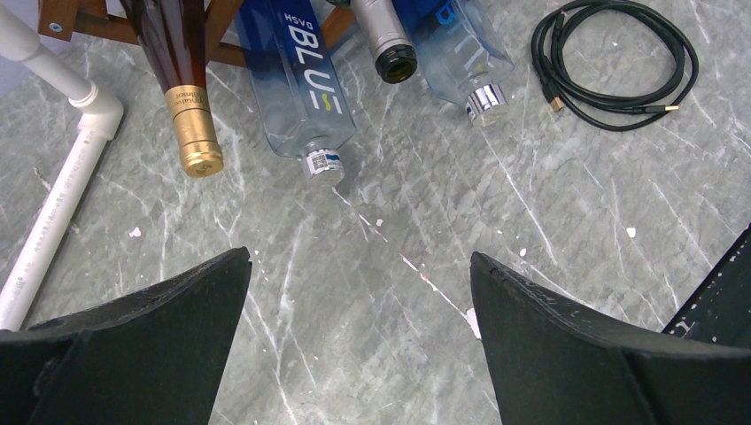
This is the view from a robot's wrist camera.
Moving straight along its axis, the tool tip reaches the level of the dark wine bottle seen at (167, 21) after 21.2 cm.
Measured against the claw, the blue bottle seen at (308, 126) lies left.
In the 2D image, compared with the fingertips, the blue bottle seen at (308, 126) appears higher.
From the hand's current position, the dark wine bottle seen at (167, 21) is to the left.
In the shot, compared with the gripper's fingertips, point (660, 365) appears lower.
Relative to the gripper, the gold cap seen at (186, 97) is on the left.
